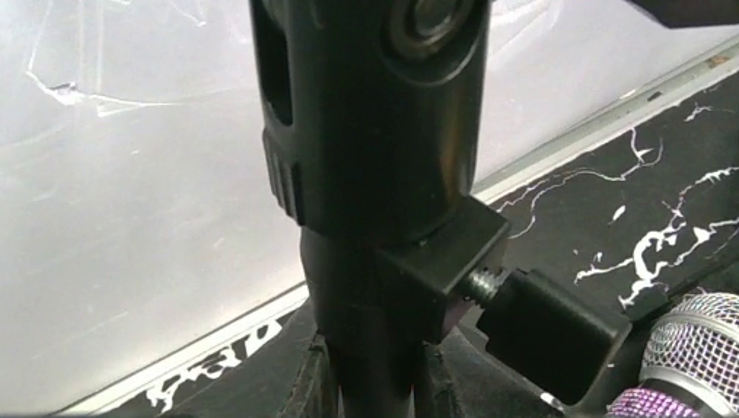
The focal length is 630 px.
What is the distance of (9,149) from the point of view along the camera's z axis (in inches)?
6.64

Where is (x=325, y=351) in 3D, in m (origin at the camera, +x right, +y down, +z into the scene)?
(-0.007, 0.025, 0.108)

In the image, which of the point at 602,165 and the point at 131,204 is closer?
the point at 131,204

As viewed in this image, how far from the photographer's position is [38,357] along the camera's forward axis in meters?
0.23

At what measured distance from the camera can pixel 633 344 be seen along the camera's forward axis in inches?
10.21

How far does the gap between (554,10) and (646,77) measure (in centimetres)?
11.0

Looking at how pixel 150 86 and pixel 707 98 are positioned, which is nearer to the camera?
pixel 150 86

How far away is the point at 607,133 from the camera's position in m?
0.33

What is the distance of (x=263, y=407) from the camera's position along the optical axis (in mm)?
81

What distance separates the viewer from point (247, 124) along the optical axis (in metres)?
0.21

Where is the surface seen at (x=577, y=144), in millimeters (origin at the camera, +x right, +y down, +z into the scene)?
(108, -33, 324)

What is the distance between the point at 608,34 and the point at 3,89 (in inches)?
10.08

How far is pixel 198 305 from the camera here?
262 millimetres

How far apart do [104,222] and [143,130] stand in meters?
0.04

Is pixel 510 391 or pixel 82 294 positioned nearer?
pixel 510 391

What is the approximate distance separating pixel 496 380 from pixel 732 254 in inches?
8.21

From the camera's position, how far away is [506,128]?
0.30 metres

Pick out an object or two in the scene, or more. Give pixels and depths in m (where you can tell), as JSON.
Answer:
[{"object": "black mic mount", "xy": [363, 98]}, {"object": "purple glitter microphone", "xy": [722, 351], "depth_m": 0.211}]
